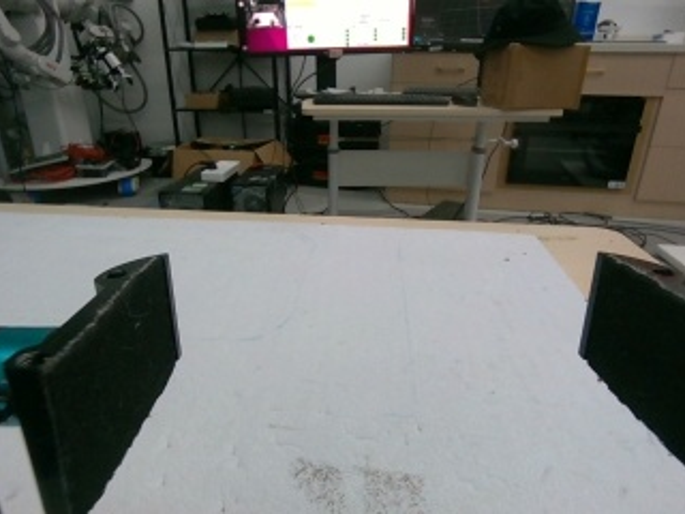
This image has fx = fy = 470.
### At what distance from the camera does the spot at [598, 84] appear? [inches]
around 90.1 in

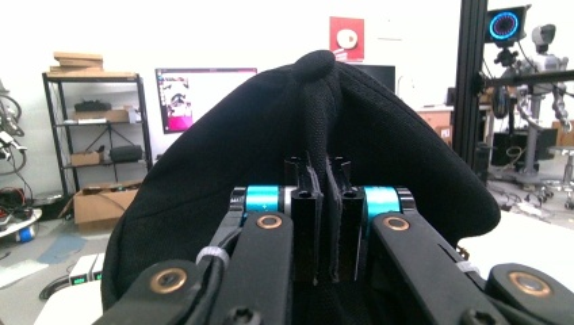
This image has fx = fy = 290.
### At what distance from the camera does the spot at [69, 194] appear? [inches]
around 105.0 in

